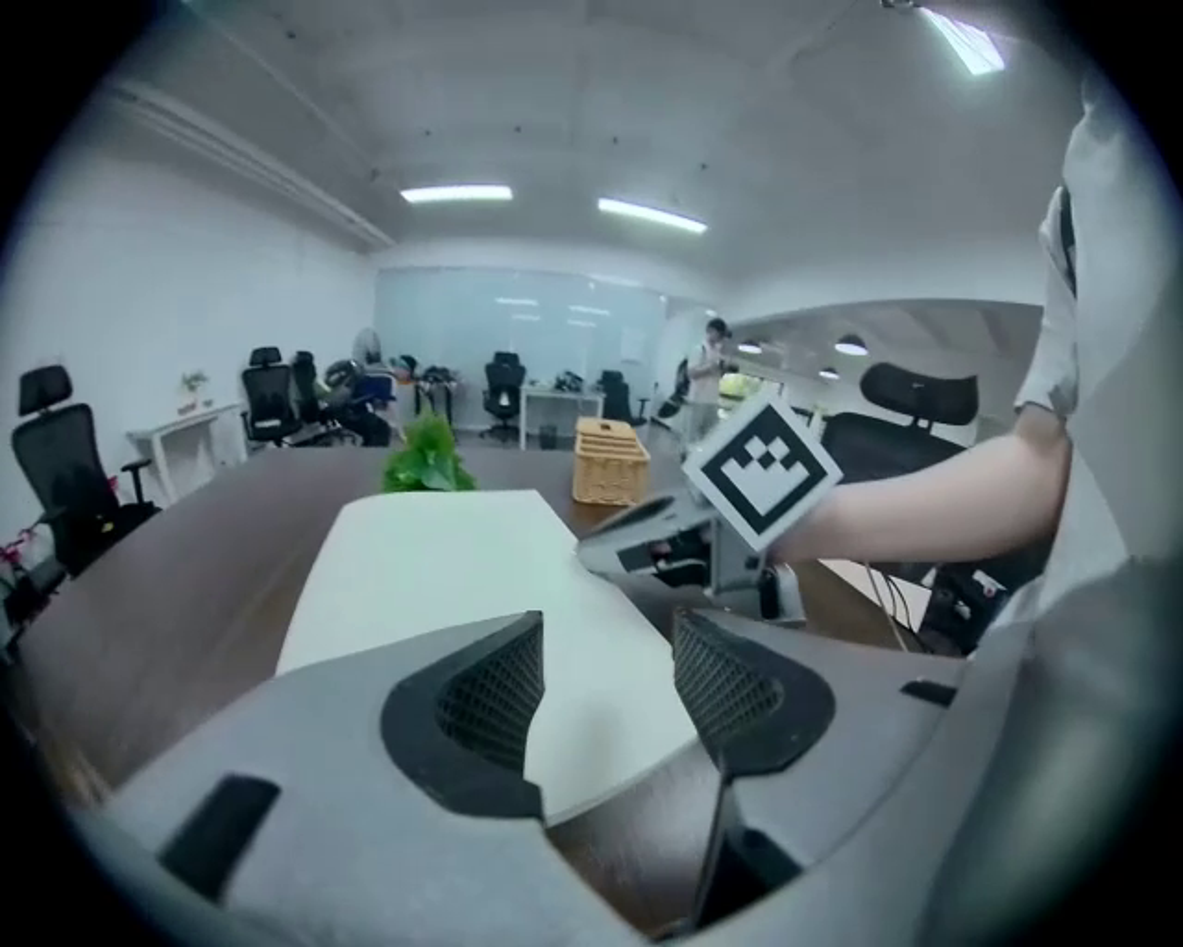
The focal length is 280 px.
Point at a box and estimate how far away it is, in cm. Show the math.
Location: (610, 455)
Endpoints: (574, 460), (648, 464)
Span in pixels = √((648 − 574)² + (464 − 460)²) = 74 px
Real span ≈ 12.6 cm
Distance from the camera = focal length × real span ÷ span in pixels = 280 × 12.6 ÷ 74 = 47.7 cm
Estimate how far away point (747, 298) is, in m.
3.65
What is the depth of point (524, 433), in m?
3.32
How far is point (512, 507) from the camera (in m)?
0.31
